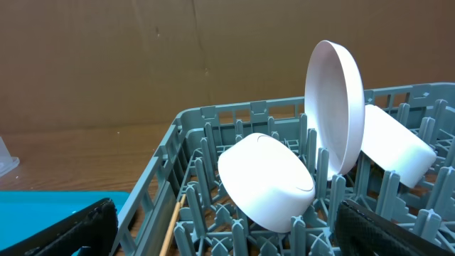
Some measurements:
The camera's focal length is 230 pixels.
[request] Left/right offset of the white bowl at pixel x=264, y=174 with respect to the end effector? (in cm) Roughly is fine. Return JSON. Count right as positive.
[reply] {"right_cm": 4}
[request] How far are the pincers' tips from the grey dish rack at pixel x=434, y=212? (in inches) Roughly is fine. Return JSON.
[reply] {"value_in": 8}
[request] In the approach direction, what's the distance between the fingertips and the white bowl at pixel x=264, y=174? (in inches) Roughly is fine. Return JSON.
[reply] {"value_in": 5}
